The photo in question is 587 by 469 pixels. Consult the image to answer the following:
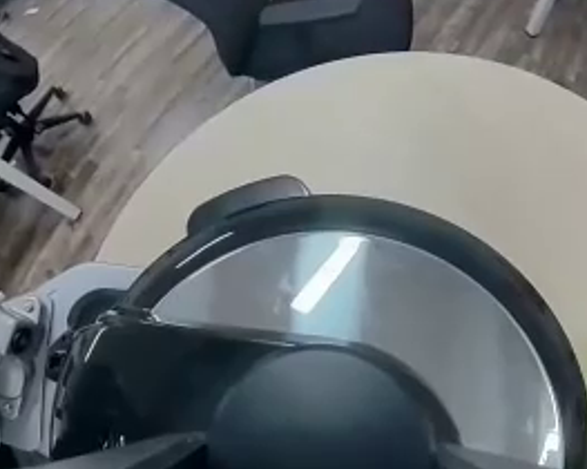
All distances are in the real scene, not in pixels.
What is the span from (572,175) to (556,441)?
0.426 metres

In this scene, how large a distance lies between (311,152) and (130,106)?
1.610 meters

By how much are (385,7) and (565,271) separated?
3.122 feet

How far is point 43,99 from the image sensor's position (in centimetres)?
171.7

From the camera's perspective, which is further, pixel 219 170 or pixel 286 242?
pixel 219 170

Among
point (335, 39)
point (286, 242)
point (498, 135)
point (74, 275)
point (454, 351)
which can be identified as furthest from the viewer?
point (335, 39)

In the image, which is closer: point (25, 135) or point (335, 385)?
point (335, 385)

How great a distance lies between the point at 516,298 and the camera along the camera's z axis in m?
0.131

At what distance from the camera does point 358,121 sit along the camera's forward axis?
465 mm

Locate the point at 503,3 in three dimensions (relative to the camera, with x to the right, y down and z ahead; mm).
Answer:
(1137, -1344, 1550)

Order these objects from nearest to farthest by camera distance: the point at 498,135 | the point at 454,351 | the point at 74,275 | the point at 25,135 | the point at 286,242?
the point at 454,351
the point at 286,242
the point at 74,275
the point at 498,135
the point at 25,135

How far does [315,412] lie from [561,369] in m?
0.120

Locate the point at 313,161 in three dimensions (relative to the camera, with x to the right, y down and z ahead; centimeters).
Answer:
(2.6, -9.7, 44.9)

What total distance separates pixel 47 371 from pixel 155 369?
14.0 centimetres

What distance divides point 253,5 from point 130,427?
1.276 metres

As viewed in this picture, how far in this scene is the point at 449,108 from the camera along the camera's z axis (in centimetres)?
45.5

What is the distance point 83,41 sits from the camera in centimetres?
206.5

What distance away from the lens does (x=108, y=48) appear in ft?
6.405

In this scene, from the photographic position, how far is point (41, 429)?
172 millimetres

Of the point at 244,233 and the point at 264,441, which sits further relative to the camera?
the point at 244,233

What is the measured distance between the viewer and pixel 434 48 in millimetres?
1467

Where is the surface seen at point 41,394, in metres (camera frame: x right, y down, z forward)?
(-0.168, 0.099, 0.179)

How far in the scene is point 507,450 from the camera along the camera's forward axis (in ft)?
0.375
